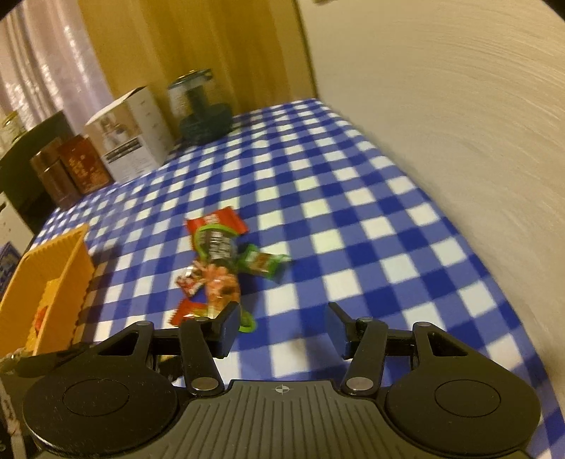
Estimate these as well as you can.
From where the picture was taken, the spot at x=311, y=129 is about 46 cm away.
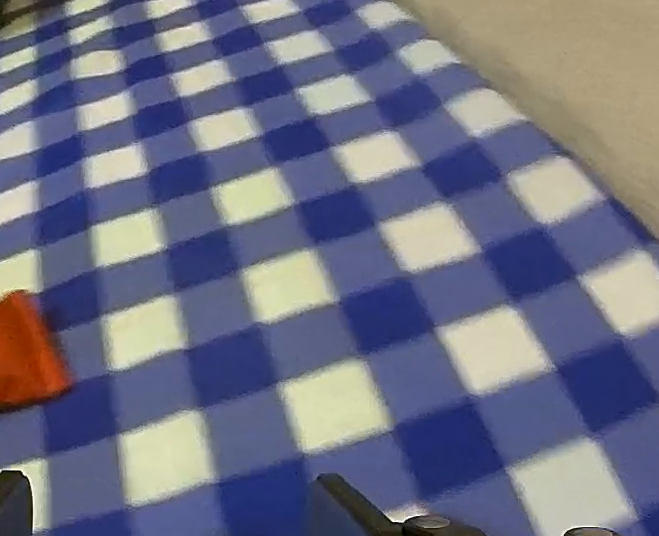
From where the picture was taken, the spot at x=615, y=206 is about 27 cm away.
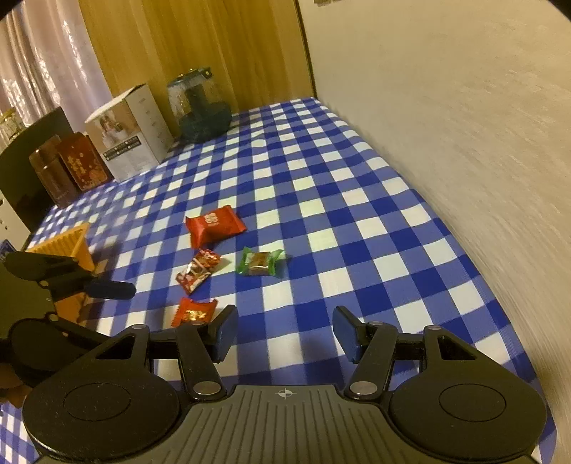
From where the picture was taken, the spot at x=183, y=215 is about 37 cm away.
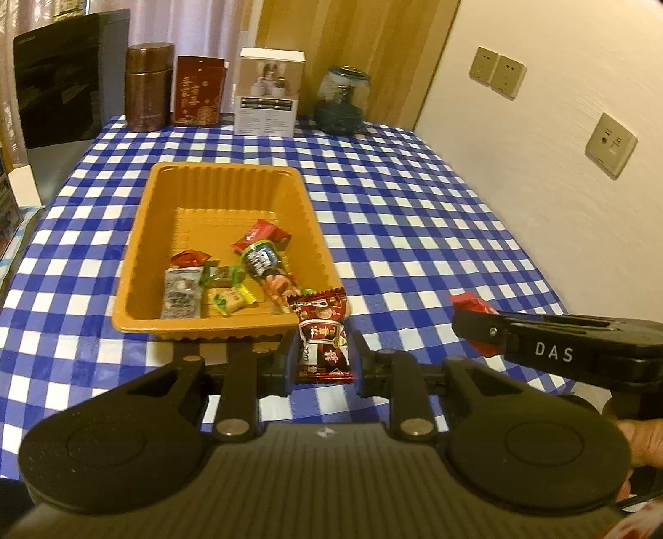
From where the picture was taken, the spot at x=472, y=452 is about 5 cm away.
